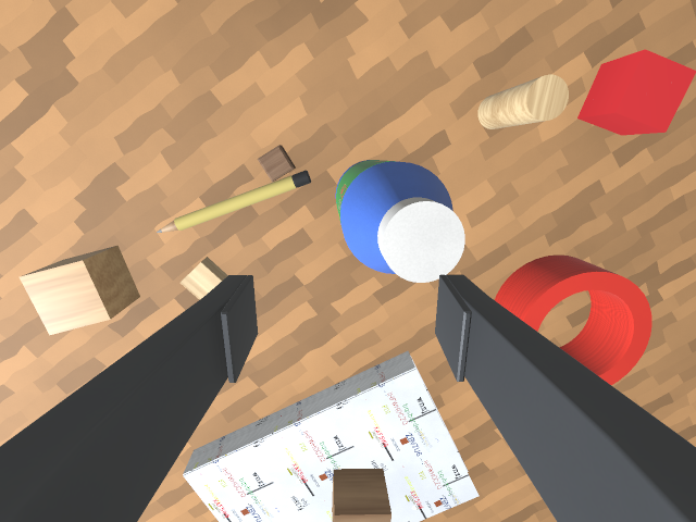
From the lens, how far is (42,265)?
29.6 cm

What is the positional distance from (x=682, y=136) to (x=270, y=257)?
1.116 feet

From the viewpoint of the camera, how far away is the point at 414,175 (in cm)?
16.7

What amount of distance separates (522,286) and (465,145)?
0.391 feet

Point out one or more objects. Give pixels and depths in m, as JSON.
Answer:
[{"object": "pen", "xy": [238, 202], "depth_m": 0.281}, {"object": "block", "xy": [276, 163], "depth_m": 0.267}, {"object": "bottle", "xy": [407, 226], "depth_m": 0.133}, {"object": "cube", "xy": [81, 289], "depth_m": 0.257}, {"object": "cylinder", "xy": [525, 103], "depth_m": 0.216}]

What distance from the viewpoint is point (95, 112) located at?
0.269 m

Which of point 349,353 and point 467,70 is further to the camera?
point 349,353

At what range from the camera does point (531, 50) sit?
27.4 cm

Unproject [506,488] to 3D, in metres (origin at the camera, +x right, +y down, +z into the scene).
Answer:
(0.161, 0.231, 0.382)

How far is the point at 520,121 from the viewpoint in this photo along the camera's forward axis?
235mm

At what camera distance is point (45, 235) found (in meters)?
0.290

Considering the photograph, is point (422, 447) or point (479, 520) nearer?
point (422, 447)

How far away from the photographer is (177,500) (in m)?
0.363

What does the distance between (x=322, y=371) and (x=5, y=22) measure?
340 millimetres

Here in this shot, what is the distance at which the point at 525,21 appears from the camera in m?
0.269

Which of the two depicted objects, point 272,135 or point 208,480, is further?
point 208,480

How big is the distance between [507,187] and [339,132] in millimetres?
140

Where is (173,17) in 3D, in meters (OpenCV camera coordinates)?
(-0.119, -0.165, 0.256)
